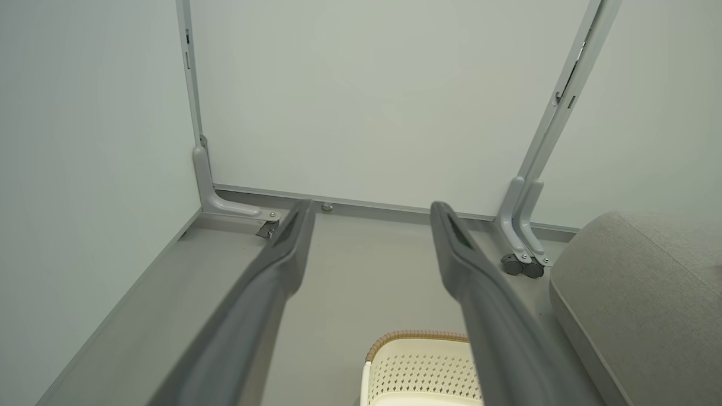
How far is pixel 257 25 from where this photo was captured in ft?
2.173

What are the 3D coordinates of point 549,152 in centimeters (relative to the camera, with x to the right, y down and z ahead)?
(56.6, -15.1, 84.7)

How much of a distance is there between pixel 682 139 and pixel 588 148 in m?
0.307

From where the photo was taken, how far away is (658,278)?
0.450 m

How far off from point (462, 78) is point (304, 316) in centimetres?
70.0

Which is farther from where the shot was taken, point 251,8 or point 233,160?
point 233,160

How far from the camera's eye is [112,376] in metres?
0.493

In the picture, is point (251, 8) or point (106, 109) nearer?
point (106, 109)

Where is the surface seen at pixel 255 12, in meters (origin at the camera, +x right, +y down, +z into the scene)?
(-0.244, -0.441, 0.648)

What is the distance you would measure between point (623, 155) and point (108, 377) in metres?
1.377

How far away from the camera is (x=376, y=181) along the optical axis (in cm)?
89.1

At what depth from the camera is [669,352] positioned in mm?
402

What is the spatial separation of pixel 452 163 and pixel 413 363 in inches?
22.34

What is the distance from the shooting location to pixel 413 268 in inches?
31.95

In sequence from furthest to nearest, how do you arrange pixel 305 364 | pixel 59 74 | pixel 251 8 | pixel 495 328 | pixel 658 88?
pixel 658 88
pixel 251 8
pixel 305 364
pixel 59 74
pixel 495 328

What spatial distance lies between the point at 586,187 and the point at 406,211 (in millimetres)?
585

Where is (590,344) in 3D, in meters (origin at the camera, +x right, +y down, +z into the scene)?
(0.447, 0.277, 0.549)

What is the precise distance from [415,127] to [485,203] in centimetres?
35.8

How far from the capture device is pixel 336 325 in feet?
2.091

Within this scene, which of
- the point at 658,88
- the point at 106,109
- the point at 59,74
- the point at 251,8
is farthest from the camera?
the point at 658,88

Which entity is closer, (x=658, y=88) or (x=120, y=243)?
(x=120, y=243)

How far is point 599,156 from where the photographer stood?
85.5 cm

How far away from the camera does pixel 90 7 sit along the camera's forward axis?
0.359m
